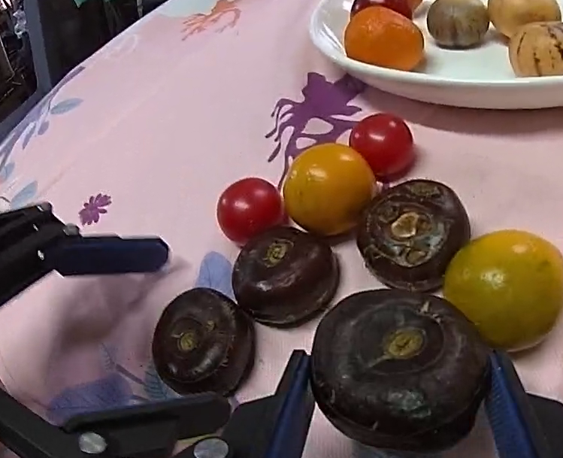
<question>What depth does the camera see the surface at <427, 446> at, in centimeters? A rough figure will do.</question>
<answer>10 centimeters</answer>
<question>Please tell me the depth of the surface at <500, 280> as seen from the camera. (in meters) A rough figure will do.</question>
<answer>0.12 meters</answer>
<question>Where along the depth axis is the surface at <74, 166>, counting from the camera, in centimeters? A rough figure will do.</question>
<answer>34 centimeters</answer>
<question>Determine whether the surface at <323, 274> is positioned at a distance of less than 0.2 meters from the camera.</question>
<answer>yes</answer>
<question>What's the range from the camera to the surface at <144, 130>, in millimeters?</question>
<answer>334 millimeters</answer>
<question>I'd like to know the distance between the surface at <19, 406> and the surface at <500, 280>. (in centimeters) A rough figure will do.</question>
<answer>15 centimeters</answer>
